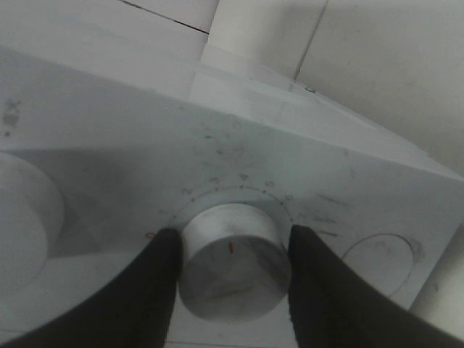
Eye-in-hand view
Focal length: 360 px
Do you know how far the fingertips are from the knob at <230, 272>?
0.011 metres
